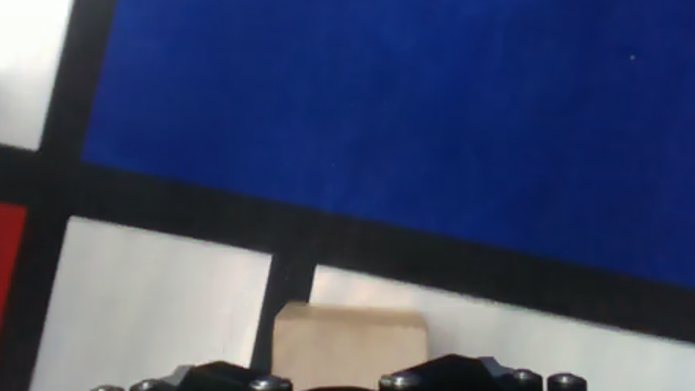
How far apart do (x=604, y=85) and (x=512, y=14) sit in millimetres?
55

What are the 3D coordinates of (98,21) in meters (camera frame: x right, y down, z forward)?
(-0.120, -0.084, 0.340)

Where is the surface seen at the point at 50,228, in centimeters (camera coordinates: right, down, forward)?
(-13.9, 1.5, 33.5)

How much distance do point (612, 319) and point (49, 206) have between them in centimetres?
26.7

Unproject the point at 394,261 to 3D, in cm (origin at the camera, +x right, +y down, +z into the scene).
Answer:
(2.2, 3.1, 33.1)

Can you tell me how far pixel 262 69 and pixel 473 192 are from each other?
0.379 ft

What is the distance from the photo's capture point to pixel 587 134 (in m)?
0.333

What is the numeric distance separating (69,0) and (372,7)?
146mm

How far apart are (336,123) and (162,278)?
0.109m

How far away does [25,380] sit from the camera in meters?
0.331

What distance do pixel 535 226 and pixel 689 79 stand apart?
101mm

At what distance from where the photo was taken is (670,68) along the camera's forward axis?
0.334m

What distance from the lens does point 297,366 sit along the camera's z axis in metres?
0.271

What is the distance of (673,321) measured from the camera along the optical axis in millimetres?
328

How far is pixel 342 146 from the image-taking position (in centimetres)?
33.4

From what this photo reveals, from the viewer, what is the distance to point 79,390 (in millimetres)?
331

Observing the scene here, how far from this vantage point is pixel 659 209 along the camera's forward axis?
0.330m

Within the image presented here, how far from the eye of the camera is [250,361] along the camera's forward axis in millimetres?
331
